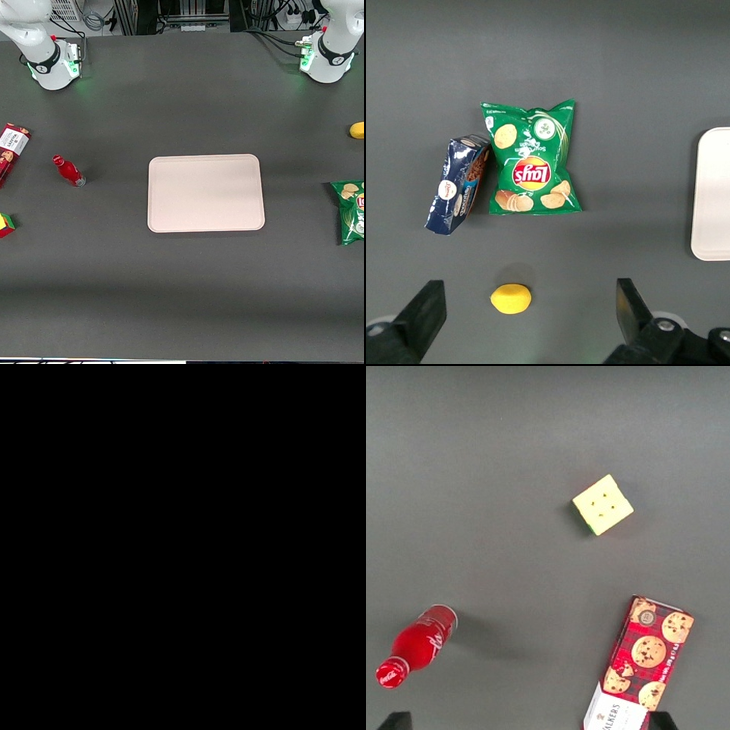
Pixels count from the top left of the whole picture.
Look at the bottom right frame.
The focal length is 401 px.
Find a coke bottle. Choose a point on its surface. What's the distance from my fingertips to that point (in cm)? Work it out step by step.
Where the fingertips would meet: pixel (526, 719), depth ≈ 15.5 cm
Coke bottle: pixel (419, 645), depth ≈ 47.0 cm
Ahead = object depth - fingertip depth = 47.0 - 15.5 = 31.5 cm
Right of the fingertips ≈ -14.6 cm
Down from the fingertips ≈ 2.1 cm
Straight-line distance = sqrt(ahead^2 + right^2 + down^2) = sqrt(31.5^2 + (-14.6)^2 + 2.1^2) = 34.8 cm
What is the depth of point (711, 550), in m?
0.575
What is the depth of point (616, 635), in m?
0.600
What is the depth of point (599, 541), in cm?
57.2
